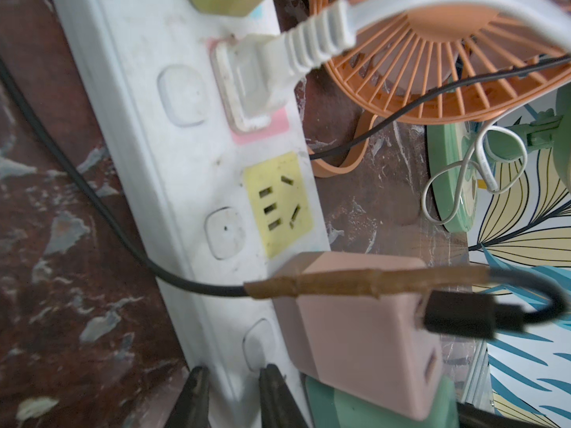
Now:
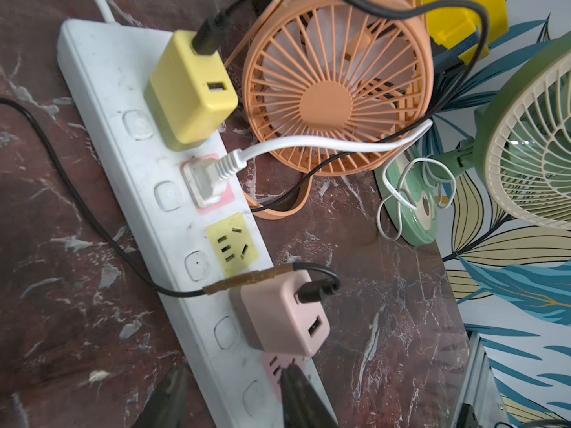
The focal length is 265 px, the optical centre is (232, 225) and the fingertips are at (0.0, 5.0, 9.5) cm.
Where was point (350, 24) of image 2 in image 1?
out of view
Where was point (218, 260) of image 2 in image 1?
[258, 227]
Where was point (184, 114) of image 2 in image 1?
out of view
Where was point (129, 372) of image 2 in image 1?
[94, 396]
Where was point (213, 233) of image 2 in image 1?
[254, 179]
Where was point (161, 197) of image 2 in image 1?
[172, 95]
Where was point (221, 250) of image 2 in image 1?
[263, 210]
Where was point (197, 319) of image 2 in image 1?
[219, 325]
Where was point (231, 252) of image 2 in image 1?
[276, 215]
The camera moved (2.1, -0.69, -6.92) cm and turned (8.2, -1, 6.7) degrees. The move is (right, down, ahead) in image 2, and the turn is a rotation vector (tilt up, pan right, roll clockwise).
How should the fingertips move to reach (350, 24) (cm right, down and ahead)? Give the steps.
In image 1: out of view, so can't triangulate
Depth by eye ~ 16.3 cm
Right of the camera ~ 7.3 cm
Down from the camera ~ -11.6 cm
From the fingertips = (right, down, depth) - fingertips = (7.3, -11.6, 16.3) - (0.0, 5.0, 9.5) = (7.3, -16.6, 6.8) cm
Between the fingers? no
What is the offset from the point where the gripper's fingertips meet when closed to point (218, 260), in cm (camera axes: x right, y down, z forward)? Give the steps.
In image 1: (258, 227)
Lens distortion: small
Corrected for the turn = (258, 227) rotated by (-8.2, 1, -6.7) degrees = (265, 262)
Disparity in x = 265 - 218 = 47 px
Pixels from centre = 265 - 232 = 33 px
Depth = (focal length * move right - pixels from centre * move ahead) / disparity = (265 * 2.1 - 33 * (-6.92)) / 47 = (556.5 - (-228.36)) / 47 = 784.86 / 47 = 16.7 cm
Right of the camera ~ -0.9 cm
Down from the camera ~ 2.0 cm
From the fingertips = (right, down, depth) - fingertips = (-0.9, 2.0, 16.7) - (0.0, 5.0, 9.5) = (-0.9, -3.0, 7.2) cm
Between the fingers? no
